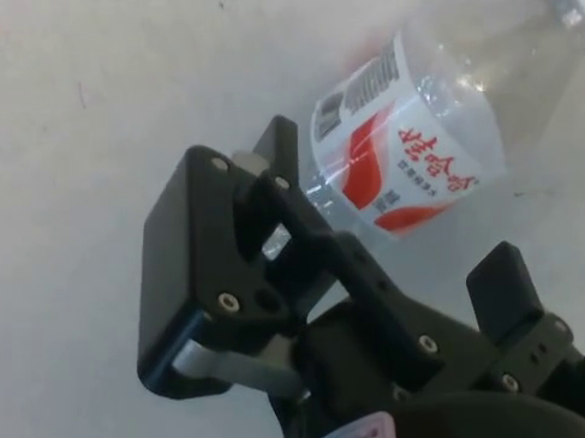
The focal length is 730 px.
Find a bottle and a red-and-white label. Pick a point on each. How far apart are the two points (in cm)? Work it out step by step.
Bottle: at (459, 96), depth ≈ 25.3 cm
Red-and-white label: at (384, 151), depth ≈ 26.5 cm
Gap in the image plane ≈ 2.9 cm
Depth gap = 26.5 - 25.3 = 1.2 cm
Distance = sqrt(gap in the image plane^2 + depth gap^2) = sqrt(2.9^2 + 1.2^2) = 3.1 cm
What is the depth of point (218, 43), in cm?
30.7
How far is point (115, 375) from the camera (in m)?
0.501
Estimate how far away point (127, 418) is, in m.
0.542
